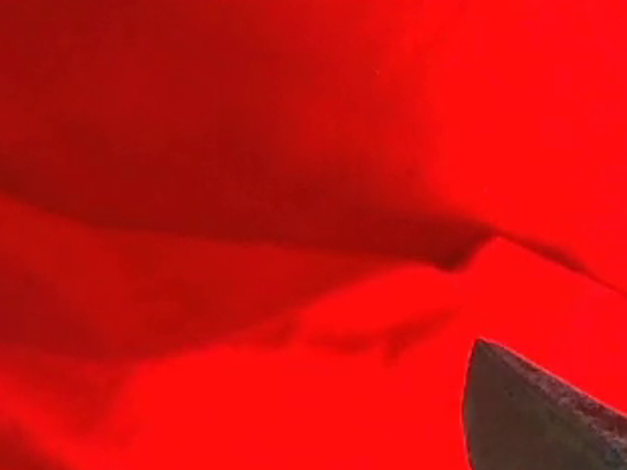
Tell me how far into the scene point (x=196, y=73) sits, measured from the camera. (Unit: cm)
16.4 centimeters
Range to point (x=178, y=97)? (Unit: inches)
6.5 inches
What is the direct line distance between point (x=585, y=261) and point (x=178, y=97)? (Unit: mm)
144 millimeters
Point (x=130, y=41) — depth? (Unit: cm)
15.4 centimeters
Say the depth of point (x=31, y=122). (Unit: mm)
149 millimeters
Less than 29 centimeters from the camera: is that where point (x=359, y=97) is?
Yes
